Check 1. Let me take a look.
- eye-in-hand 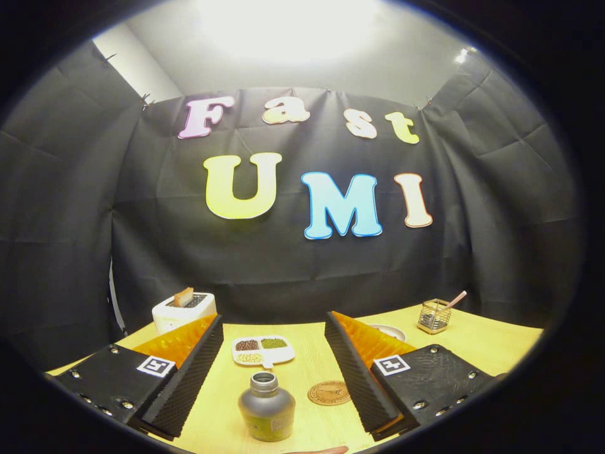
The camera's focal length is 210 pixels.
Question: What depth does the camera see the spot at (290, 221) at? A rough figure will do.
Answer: 29 inches

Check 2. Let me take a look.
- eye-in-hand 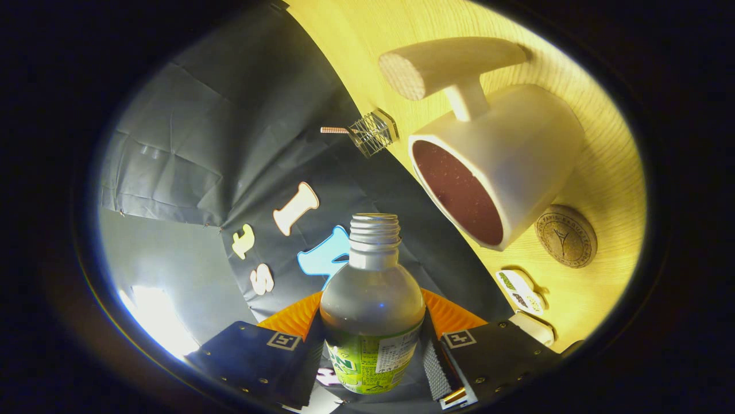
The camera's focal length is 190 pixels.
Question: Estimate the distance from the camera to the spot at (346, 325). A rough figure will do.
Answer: 3 inches

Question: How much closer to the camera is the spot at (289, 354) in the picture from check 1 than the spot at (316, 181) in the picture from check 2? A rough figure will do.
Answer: 15 inches

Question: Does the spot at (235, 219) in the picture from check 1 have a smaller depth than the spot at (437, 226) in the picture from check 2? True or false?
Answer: false

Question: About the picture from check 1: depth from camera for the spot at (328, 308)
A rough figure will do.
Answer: 28 inches

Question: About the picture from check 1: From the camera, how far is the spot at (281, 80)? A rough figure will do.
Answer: 45 inches

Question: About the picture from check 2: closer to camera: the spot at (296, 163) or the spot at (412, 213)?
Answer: the spot at (412, 213)

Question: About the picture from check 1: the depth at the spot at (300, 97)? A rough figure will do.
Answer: 35 inches

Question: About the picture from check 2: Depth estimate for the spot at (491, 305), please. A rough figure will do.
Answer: 18 inches

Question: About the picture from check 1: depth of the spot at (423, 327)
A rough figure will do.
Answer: 19 inches

